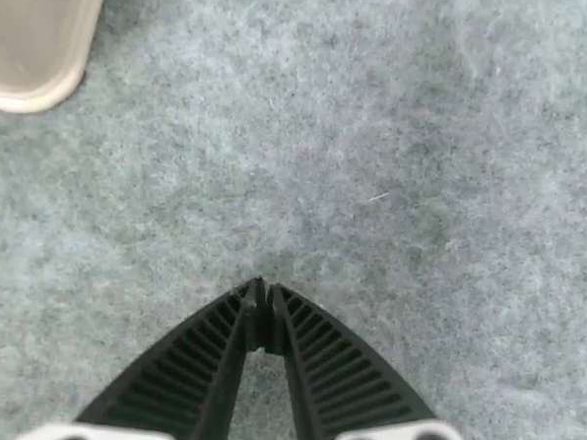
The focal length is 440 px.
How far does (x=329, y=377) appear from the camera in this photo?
0.093 metres

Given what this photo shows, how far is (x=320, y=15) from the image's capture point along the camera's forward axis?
0.523ft

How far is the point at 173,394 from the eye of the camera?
3.39 inches

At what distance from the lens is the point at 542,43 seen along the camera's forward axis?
173 millimetres

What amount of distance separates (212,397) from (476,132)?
0.134m

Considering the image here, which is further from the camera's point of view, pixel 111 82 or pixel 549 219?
pixel 549 219

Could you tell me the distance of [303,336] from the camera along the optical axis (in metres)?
0.111

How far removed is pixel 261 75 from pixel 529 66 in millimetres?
104

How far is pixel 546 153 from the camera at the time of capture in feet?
0.557

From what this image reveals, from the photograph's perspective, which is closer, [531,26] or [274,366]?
[274,366]

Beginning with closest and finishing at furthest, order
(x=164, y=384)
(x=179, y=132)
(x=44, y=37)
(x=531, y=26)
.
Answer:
(x=164, y=384)
(x=44, y=37)
(x=179, y=132)
(x=531, y=26)

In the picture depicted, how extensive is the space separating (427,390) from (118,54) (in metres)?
0.153

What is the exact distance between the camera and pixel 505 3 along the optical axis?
0.562 feet

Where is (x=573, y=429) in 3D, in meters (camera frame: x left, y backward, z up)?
(-0.102, -0.159, -0.076)

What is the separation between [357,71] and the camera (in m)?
0.160

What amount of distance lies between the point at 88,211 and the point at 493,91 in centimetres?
15.0

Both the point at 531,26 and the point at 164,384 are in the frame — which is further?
the point at 531,26

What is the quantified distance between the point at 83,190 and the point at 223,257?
0.157 feet

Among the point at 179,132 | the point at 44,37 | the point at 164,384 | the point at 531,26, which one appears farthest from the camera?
the point at 531,26

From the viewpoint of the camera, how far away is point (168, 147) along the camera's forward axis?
14.6cm

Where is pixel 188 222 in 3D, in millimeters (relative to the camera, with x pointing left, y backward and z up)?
(34, -145, -1)

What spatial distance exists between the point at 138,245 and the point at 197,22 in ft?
0.256

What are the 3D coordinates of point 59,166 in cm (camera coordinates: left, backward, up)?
(7.3, -14.0, 1.7)
